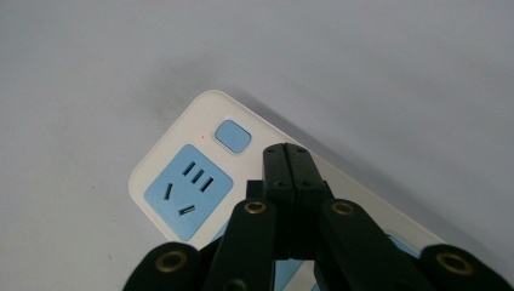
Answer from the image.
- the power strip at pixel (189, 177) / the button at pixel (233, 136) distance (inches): 1.1
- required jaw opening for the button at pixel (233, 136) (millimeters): 10
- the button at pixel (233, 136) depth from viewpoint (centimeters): 12.5
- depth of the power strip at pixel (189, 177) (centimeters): 12.3
